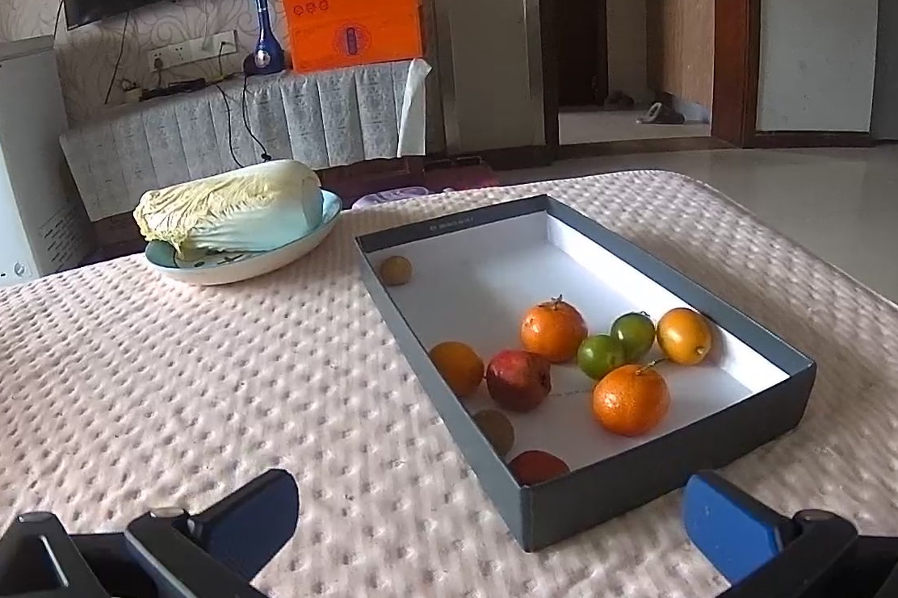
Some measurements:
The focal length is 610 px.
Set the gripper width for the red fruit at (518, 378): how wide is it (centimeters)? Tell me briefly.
The breadth of the red fruit at (518, 378) is about 3.5 cm.
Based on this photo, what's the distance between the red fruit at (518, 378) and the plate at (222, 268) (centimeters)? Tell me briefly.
From the red fruit at (518, 378) to the plate at (222, 268) it is 29.4 cm.
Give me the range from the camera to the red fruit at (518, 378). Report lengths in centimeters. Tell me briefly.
The red fruit at (518, 378) appears at a camera distance of 31.6 cm.
